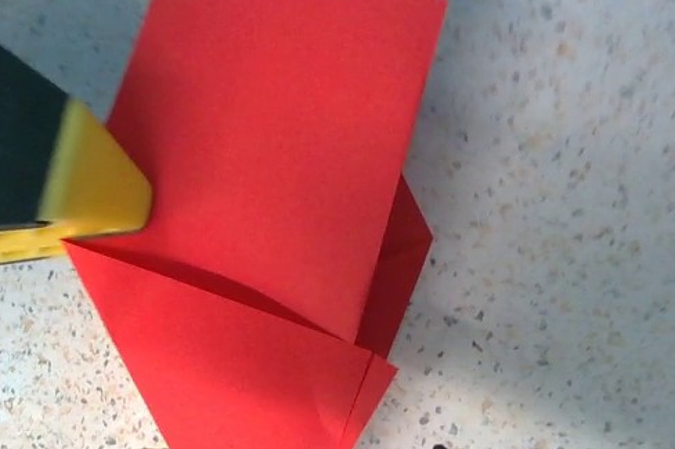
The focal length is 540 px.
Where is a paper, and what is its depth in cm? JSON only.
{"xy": [252, 308], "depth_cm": 16.0}
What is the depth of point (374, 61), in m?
0.164
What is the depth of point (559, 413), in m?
0.171
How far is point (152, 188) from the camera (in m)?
0.173
